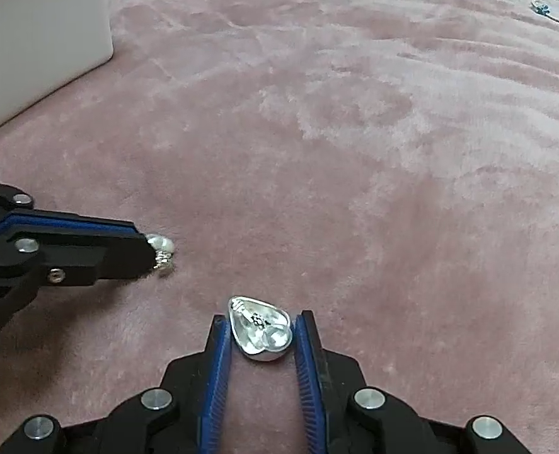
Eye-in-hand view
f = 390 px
Tell me the distance from the viewpoint to the white box at (13, 27).
(1) 9.4 cm
(2) 17.5 cm
Answer: (2) 17.5 cm
please estimate depth for the spot at pixel (437, 63)
(1) 24.2 cm
(2) 12.5 cm
Answer: (1) 24.2 cm
Find the distance between the spot at pixel (54, 4) and the camera.
(1) 34.5 cm
(2) 19.1 cm
Answer: (2) 19.1 cm
Tell me how far into the scene the spot at pixel (126, 20) sits, measured from the camera.
(1) 8.2 cm
(2) 16.0 cm
(3) 31.1 cm
Answer: (3) 31.1 cm
Is the spot at pixel (383, 339) set back farther from the camera than the spot at pixel (9, 171)?
(1) No
(2) Yes
Answer: (1) No
How far apart are the white box at (13, 27) and the spot at pixel (319, 342) in real space, point to point?
(1) 24.6 cm
(2) 14.5 cm
Answer: (1) 24.6 cm
Estimate the camera's range to the spot at pixel (319, 342).
(1) 5.3 cm
(2) 2.7 cm
(3) 10.3 cm
(4) 20.1 cm
Answer: (3) 10.3 cm
